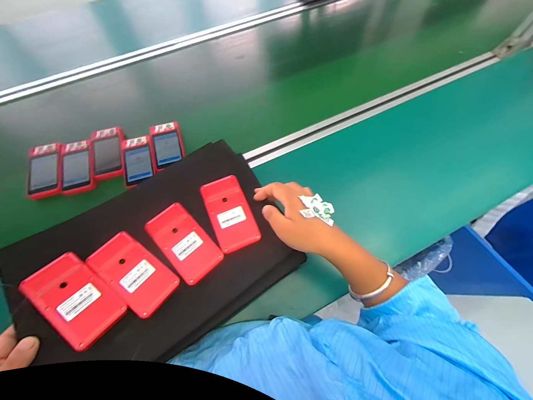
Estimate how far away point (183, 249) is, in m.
0.349
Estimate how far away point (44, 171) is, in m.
0.493
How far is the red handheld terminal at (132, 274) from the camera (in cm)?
33.0
